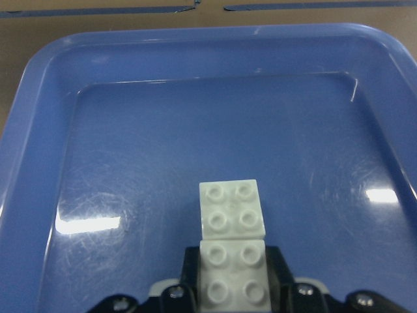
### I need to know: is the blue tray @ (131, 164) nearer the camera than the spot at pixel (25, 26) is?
Yes

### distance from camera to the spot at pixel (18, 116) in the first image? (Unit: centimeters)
18.0 centimetres

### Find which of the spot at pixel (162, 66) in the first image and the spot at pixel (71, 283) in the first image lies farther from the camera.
The spot at pixel (162, 66) in the first image

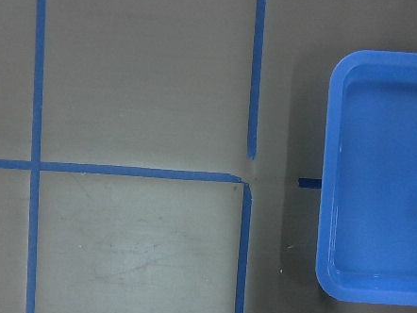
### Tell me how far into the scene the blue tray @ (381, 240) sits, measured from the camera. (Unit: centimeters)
48.2 centimetres

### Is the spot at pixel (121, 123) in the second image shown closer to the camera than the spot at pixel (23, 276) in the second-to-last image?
No

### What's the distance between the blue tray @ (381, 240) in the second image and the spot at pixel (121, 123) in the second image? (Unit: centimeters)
32.3 centimetres

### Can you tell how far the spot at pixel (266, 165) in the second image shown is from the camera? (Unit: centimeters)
49.0 centimetres

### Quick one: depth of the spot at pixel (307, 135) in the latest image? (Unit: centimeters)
48.7 centimetres

